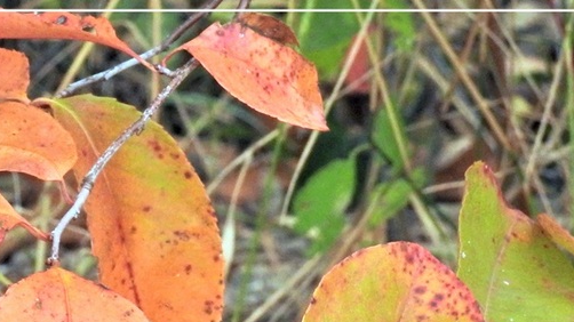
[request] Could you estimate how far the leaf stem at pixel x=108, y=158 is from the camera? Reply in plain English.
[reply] Approximately 31.8 centimetres.
